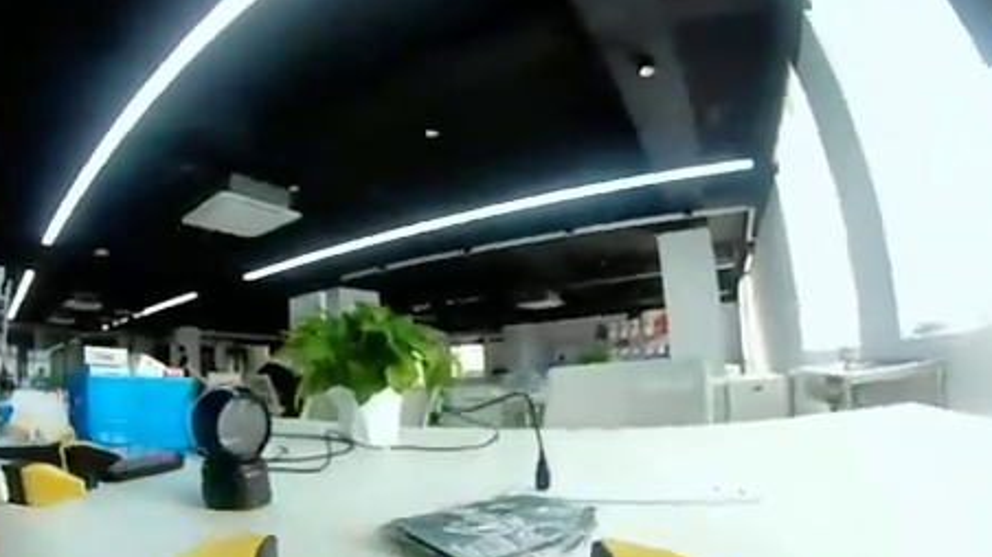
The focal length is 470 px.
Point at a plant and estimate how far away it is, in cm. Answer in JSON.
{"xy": [369, 349], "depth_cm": 92.3}
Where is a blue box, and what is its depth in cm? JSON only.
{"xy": [141, 415], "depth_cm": 63.6}
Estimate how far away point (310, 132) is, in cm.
311.9
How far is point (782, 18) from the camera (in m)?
1.741
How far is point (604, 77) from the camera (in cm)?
254.8
